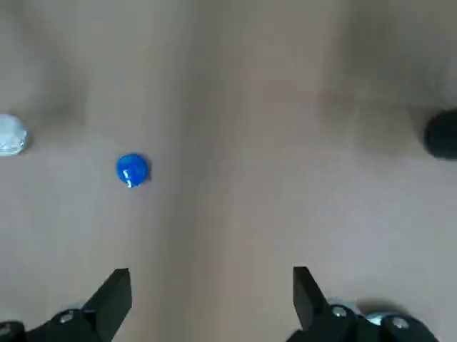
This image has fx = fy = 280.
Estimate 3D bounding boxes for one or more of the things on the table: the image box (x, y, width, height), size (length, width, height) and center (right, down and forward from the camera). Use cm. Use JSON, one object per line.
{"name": "blue bottle cap", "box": [116, 153, 33, 34], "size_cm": [6.4, 5.6, 3.8], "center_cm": [-19.2, -0.2, 55.8]}

